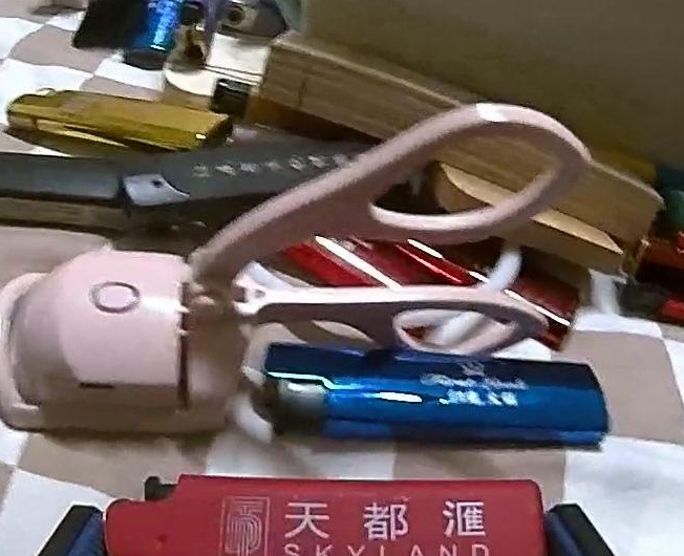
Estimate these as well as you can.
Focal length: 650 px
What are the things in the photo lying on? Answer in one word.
Cloth
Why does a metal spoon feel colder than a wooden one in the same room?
Metal conducts heat away from your hand faster than wood does.
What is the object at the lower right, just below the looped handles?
A shiny blue lighter
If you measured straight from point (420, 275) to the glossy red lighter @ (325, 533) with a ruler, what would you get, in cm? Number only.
8.0
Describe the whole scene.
A cluttered group of small items lies on a beige and white checkered cloth. A pink tool with two looped handles, which looks like an eyelash curler, sits in the middle, with blue, red and yellow lighters around it. A red lighter with white lettering is at the front, and wooden pieces are behind.
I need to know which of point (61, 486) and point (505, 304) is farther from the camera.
point (505, 304)
